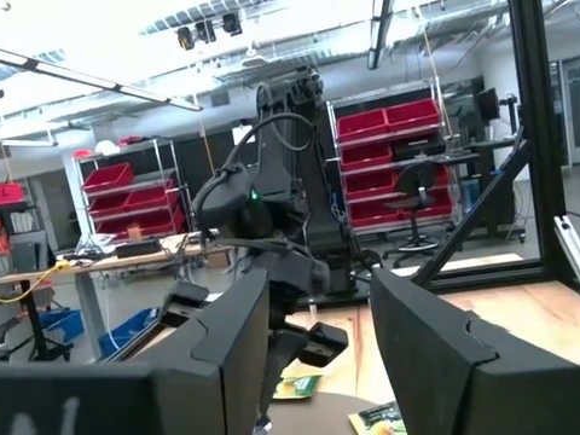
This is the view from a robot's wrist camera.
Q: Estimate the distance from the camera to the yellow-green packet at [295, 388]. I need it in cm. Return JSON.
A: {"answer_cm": 47.1}
